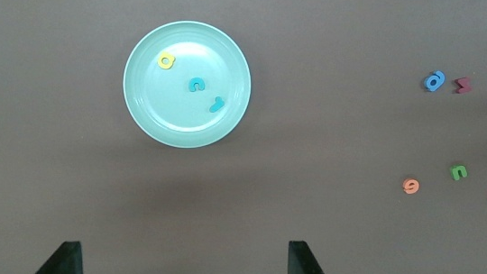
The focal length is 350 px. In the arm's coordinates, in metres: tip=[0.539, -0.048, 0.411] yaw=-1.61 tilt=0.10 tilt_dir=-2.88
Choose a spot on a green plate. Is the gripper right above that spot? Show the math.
Green plate: pixel (180, 113)
Spot straight below the gripper: (194, 109)
Gap right in the image ≈ -0.022 m
Gap up in the image ≈ -0.006 m
Image right, in the arm's axes = (cos(yaw), sin(yaw)) = (cos(-1.61), sin(-1.61)) = (-0.039, -0.999)
Image up, in the arm's axes = (-sin(yaw), cos(yaw)) = (0.999, -0.039)
Move = gap right × image right + gap up × image up = -0.022 × (-0.039, -0.999) + (-0.006) × (0.999, -0.039) = (-0.005, 0.022) m
Goal = tip + move = (0.539, -0.048) + (-0.005, 0.022) = (0.534, -0.026) m
Length of the move = √((-0.005)² + 0.022²) = 0.023 m
Lined up (within 0.02 m)? 0.023 ≥ 0.02, so no
